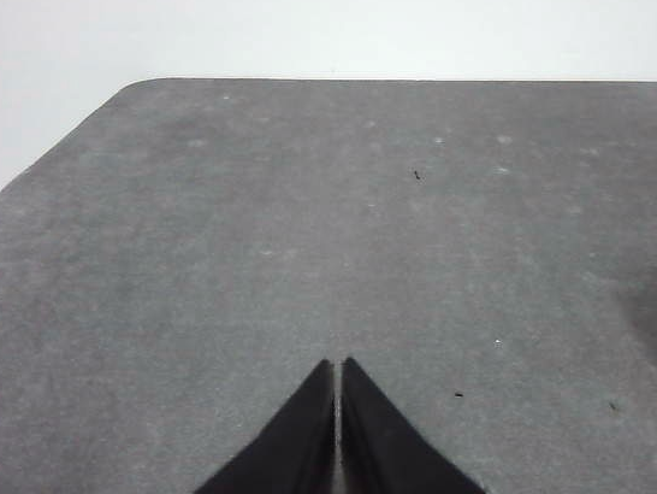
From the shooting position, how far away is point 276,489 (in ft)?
0.244

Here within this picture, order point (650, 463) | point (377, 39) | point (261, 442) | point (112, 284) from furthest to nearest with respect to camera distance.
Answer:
point (377, 39)
point (112, 284)
point (650, 463)
point (261, 442)

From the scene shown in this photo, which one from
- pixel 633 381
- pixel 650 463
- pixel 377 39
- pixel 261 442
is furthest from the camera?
pixel 377 39

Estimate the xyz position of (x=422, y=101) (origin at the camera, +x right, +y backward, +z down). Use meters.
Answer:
(0.108, -0.621, -0.166)

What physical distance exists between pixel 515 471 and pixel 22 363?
0.804ft

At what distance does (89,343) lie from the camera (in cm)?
29.8

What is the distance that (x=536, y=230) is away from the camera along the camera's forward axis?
0.389 m

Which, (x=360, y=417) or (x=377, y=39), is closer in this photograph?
(x=360, y=417)

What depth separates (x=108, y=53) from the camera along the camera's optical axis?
0.679m

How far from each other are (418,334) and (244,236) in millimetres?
148

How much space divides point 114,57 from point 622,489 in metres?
0.684

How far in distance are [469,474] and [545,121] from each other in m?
0.440

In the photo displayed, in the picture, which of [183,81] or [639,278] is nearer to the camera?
[639,278]

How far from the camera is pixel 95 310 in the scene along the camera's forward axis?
1.049 ft

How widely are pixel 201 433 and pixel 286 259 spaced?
5.45 inches

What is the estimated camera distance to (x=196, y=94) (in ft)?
2.122

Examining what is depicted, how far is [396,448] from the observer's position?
0.083 metres

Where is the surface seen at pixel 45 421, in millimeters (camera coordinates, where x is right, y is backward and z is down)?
(-130, -256, 80)

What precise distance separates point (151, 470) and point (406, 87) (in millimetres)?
545

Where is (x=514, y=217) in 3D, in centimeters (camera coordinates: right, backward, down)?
(13.8, -40.4, -2.2)

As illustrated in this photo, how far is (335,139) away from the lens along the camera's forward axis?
0.532 metres

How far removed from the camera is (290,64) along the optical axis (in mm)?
676

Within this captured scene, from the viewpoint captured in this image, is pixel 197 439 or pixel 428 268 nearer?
pixel 197 439
